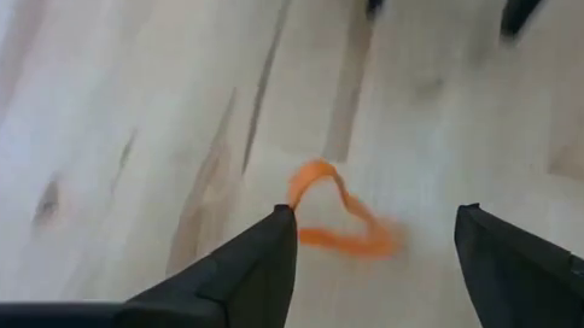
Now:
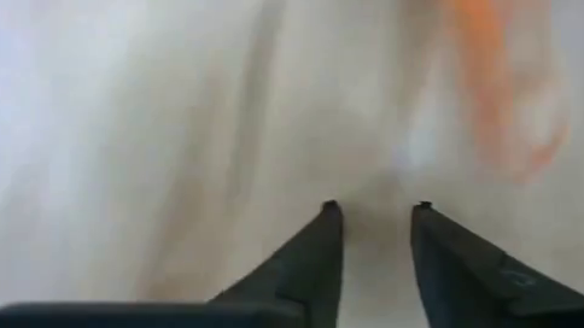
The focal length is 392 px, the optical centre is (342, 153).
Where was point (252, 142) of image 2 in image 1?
[252, 122]
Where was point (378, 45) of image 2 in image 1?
[330, 63]
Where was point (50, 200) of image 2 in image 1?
[134, 157]
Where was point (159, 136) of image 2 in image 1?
[199, 119]
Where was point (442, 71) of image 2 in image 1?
[371, 77]
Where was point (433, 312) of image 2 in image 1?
on the gripper
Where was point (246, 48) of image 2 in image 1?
[251, 69]
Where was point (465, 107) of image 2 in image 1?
[387, 98]
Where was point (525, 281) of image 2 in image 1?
on the gripper
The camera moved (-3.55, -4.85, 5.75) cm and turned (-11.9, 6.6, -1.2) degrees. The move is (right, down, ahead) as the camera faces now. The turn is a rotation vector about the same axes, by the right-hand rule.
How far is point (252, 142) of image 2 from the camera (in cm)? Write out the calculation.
Match in image 1: (252, 122)
Lens distortion: small
Without the rotation = (252, 122) rotated by (11.9, -6.6, 1.2) degrees = (200, 32)
Disparity in y = 32 − 142 = -110 px
Pixels from centre = 32 − 153 = -121 px
Depth = (focal length × move down − pixels from centre × move ahead) / disparity = (392 × (-4.85) − (-121) × 5.75) / (-110) = (-1901.2 − (-695.75)) / (-110) = -1205.45 / (-110) = 11.0 cm
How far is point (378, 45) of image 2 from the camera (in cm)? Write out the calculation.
Match in image 1: (330, 63)
Lens distortion: small
Without the rotation = (330, 63) rotated by (11.9, -6.6, 1.2) degrees = (285, -31)
Disparity in x = 285 − 378 = -93 px
Pixels from centre = 285 − 342 = -57 px
Depth = (focal length × move right − pixels from centre × move ahead) / disparity = (392 × (-3.55) − (-57) × 5.75) / (-93) = (-1391.6 − (-327.75)) / (-93) = -1063.85 / (-93) = 11.4 cm
